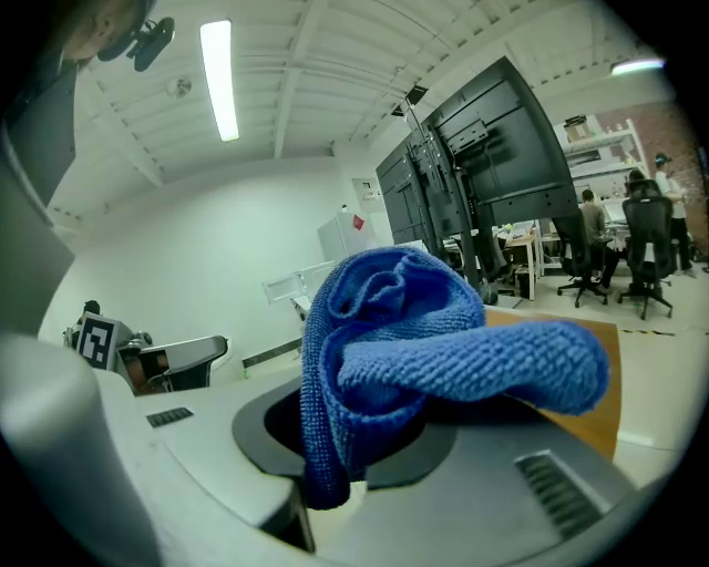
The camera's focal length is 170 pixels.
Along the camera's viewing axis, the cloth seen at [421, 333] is 0.07 meters out.
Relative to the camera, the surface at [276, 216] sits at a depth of 2.04 meters.
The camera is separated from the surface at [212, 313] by 1.77 meters.
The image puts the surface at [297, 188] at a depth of 2.13 meters.
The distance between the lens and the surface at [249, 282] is 1.96 meters.
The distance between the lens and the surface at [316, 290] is 1.35 meters.
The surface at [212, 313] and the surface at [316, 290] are 1.58 meters apart.
